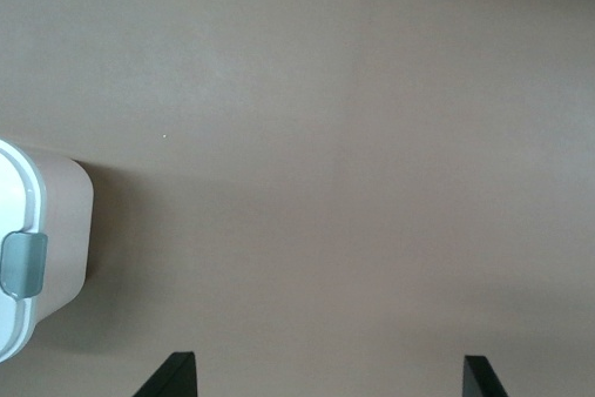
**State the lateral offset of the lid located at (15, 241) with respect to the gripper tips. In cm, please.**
Left by 32.7 cm.

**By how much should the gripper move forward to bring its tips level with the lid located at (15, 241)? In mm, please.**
~279 mm.

